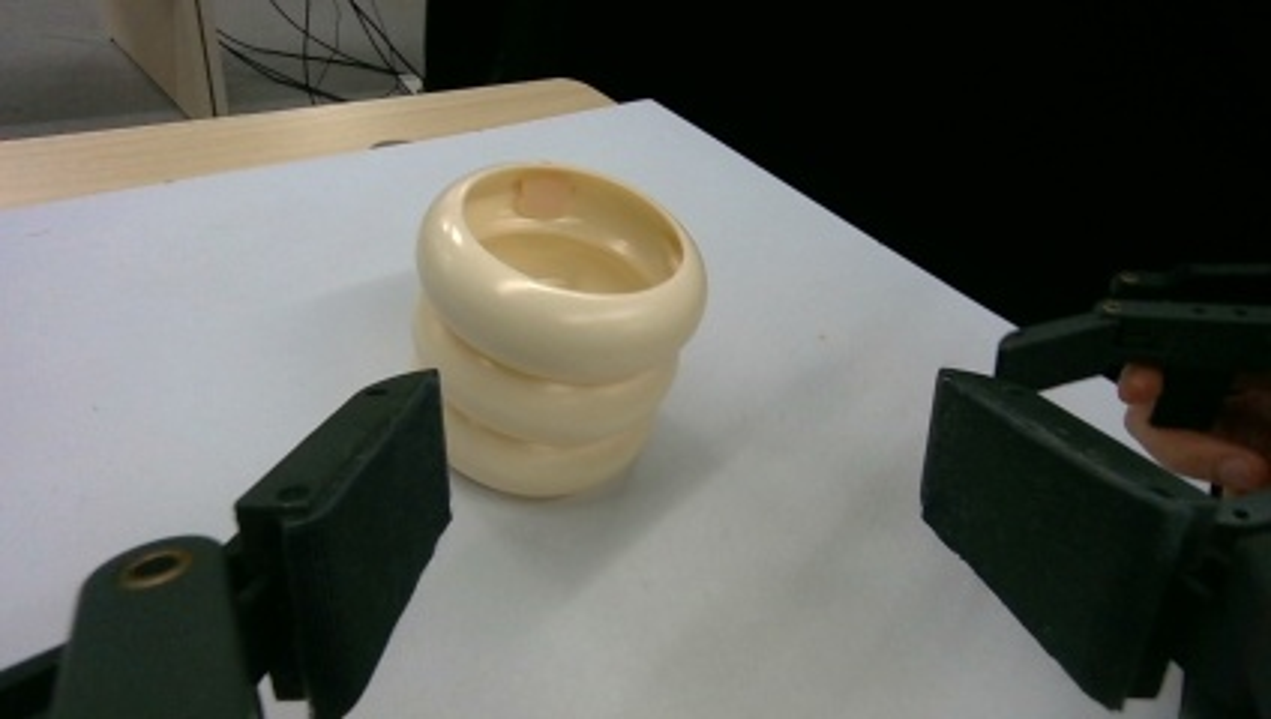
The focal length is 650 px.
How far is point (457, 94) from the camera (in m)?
0.555
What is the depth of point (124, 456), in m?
0.229
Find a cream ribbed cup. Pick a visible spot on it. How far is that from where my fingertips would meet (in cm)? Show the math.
Where the fingertips would meet: at (691, 402), depth ≈ 11.4 cm
Cream ribbed cup: at (535, 411), depth ≈ 22.0 cm
Forward = object depth − fingertip depth = 22.0 − 11.4 = 10.6 cm
Right of the fingertips ≈ -4.4 cm
Down from the fingertips ≈ 1.0 cm
Straight-line distance = √(forward² + right² + down²) = √(10.6² + (-4.4)² + 1.0²) = 11.5 cm
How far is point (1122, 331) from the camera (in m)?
0.215
